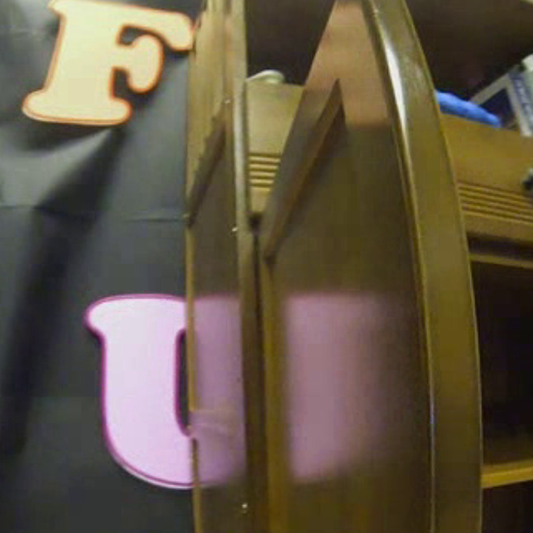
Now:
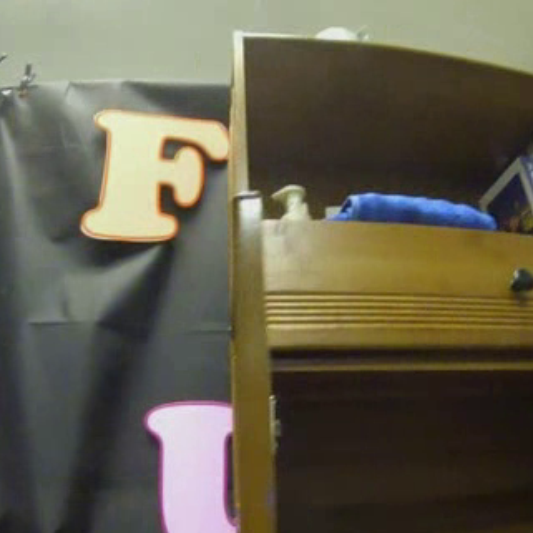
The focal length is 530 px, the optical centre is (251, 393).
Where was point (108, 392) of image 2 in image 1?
[46, 284]
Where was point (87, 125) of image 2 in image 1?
[39, 10]
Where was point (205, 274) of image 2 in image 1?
[156, 161]
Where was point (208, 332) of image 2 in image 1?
[160, 221]
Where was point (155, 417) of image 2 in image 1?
[97, 312]
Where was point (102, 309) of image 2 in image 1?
[41, 193]
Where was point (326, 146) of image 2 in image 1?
[298, 41]
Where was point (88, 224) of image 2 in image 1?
[31, 106]
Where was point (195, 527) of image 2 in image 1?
[143, 438]
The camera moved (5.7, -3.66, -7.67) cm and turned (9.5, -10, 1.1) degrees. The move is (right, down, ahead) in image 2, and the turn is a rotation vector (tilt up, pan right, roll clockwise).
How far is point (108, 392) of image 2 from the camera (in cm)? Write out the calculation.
Match in image 1: (46, 284)
Lens distortion: too large to triangulate
Depth by eye ≈ 72.5 cm
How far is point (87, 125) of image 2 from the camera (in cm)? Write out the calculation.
Match in image 1: (39, 10)
Lens distortion: too large to triangulate
Depth by eye ≈ 79.2 cm
